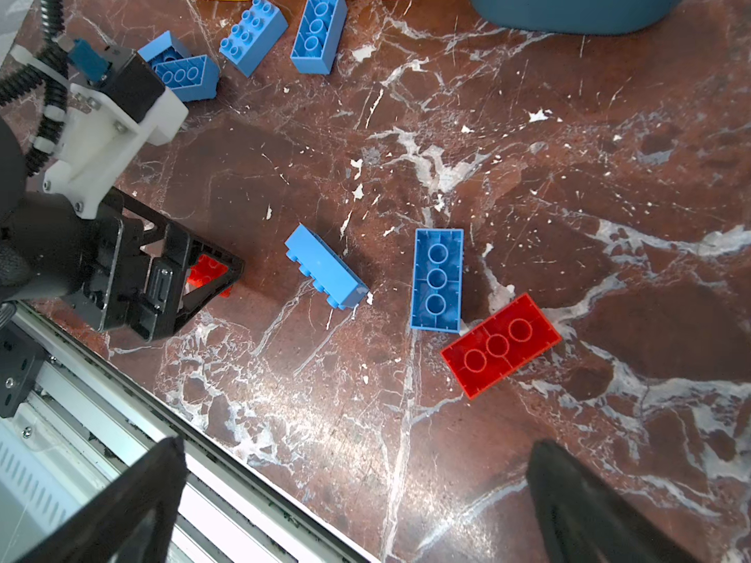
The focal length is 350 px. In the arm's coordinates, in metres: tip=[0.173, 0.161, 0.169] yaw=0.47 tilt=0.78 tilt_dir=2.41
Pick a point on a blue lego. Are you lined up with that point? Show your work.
Blue lego: pixel (321, 26)
Spot straight below the gripper: (425, 389)
Gap right in the picture: about -0.072 m
Gap up in the picture: about 0.287 m
Picture right, in the arm's axes = (cos(yaw), sin(yaw)) = (cos(0.47), sin(0.47)) = (0.892, 0.453)
Picture up, in the arm's axes = (-sin(yaw), cos(yaw)) = (-0.453, 0.892)
Move = gap right * picture right + gap up * picture up = -0.072 * (0.892, 0.453) + 0.287 * (-0.453, 0.892) = (-0.194, 0.223) m
New position = tip + move = (0.173, 0.161) + (-0.194, 0.223) = (-0.021, 0.384) m
Distance to move = sqrt((-0.194)^2 + 0.223^2) = 0.296 m
Lined up (within 0.02 m)? 0.296 >= 0.02, so no
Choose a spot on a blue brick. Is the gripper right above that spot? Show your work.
Blue brick: pixel (435, 305)
Spot straight below the gripper: (425, 389)
Gap right in the picture: about 0.011 m
Gap up in the picture: about 0.053 m
Picture right, in the arm's axes = (cos(yaw), sin(yaw)) = (cos(0.47), sin(0.47)) = (0.892, 0.453)
Picture up, in the arm's axes = (-sin(yaw), cos(yaw)) = (-0.453, 0.892)
Move = gap right * picture right + gap up * picture up = 0.011 * (0.892, 0.453) + 0.053 * (-0.453, 0.892) = (-0.014, 0.052) m
New position = tip + move = (0.173, 0.161) + (-0.014, 0.052) = (0.159, 0.213) m
Distance to move = sqrt((-0.014)^2 + 0.052^2) = 0.054 m
Lined up (within 0.02 m)? 0.054 >= 0.02, so no
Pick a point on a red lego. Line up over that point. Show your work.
Red lego: pixel (518, 333)
Spot straight below the gripper: (425, 389)
Gap right in the picture: about 0.061 m
Gap up in the picture: about 0.034 m
Picture right, in the arm's axes = (cos(yaw), sin(yaw)) = (cos(0.47), sin(0.47)) = (0.892, 0.453)
Picture up, in the arm's axes = (-sin(yaw), cos(yaw)) = (-0.453, 0.892)
Move = gap right * picture right + gap up * picture up = 0.061 * (0.892, 0.453) + 0.034 * (-0.453, 0.892) = (0.039, 0.058) m
New position = tip + move = (0.173, 0.161) + (0.039, 0.058) = (0.212, 0.219) m
Distance to move = sqrt(0.039^2 + 0.058^2) = 0.070 m
Already lined up (within 0.02 m)? 0.070 >= 0.02, so no
